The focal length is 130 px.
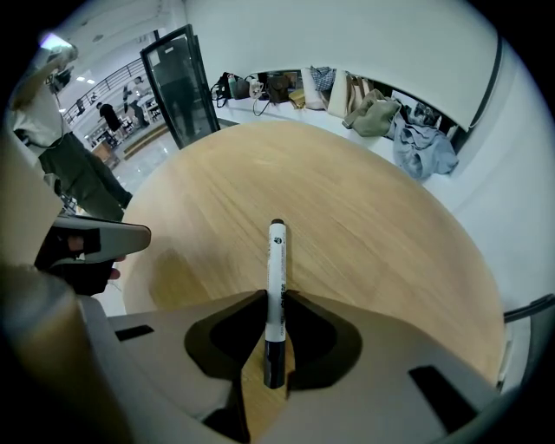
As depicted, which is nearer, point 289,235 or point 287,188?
point 289,235

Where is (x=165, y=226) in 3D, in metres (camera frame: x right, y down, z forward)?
(-0.154, 0.004, 0.149)

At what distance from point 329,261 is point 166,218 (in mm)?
218

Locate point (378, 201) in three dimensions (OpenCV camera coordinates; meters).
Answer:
(0.143, -0.032, 0.159)

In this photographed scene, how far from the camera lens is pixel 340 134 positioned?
58.7 centimetres

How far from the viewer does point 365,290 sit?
0.342 feet

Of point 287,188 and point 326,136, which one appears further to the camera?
point 326,136

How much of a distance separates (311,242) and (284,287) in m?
0.052

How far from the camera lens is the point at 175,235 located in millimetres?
142

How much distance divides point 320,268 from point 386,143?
0.681 metres

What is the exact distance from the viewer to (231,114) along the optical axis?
1.236 metres

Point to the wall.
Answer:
[381,69]

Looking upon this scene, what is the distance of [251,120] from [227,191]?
129.4 cm

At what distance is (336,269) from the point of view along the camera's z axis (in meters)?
0.117

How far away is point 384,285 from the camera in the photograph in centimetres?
10.4

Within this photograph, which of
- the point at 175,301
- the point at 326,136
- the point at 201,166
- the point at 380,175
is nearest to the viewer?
the point at 175,301

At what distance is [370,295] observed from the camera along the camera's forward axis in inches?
3.98

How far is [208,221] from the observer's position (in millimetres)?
150

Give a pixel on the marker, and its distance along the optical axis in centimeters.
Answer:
[276, 278], 11.4 centimeters
